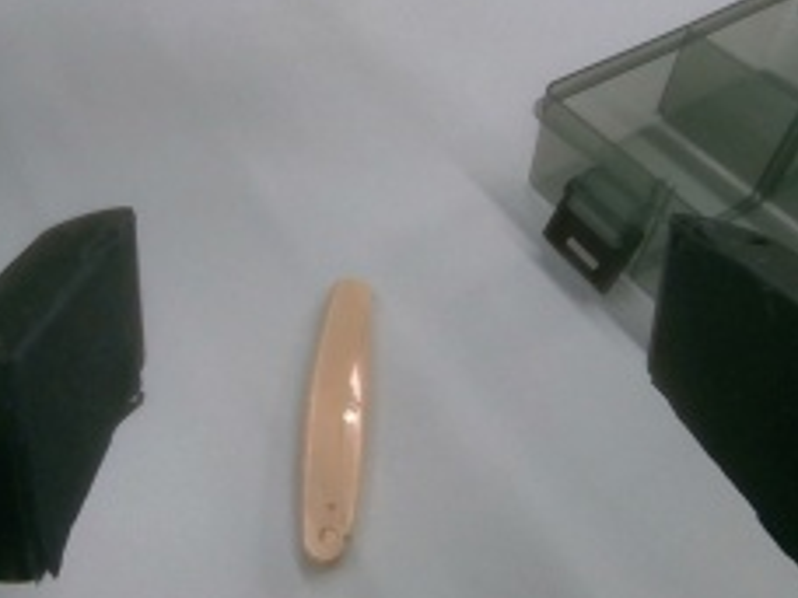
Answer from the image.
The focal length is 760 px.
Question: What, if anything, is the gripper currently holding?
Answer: The gripper is not holding anything.

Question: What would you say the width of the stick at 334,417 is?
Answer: The stick at 334,417: about 1.7 centimetres.

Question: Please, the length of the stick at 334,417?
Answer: Roughly 8.0 centimetres at its longest.

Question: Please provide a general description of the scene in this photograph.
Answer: A slender, peach-coloured object with rounded ends lies on a pale, whitish surface. A transparent, grey-green plastic box with a dark latch is partly visible in the upper right corner. Two dark gripper fingers extend into view from the left and right edges.

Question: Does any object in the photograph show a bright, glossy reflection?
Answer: Yes, a bright, glossy reflection is visible on the elongated object near the centre.

